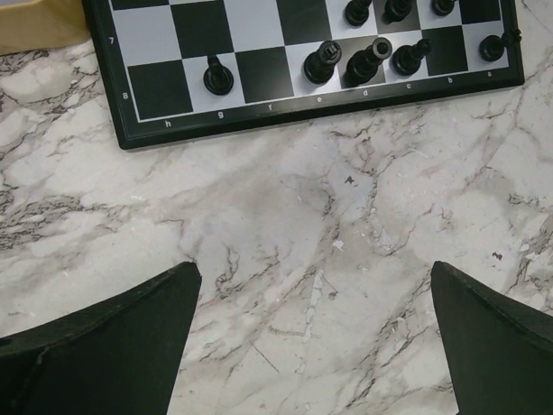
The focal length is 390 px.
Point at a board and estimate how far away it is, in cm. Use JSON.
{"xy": [158, 36], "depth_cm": 23.0}
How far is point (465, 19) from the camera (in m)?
0.271
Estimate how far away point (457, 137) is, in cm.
29.6
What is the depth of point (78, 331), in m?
0.082
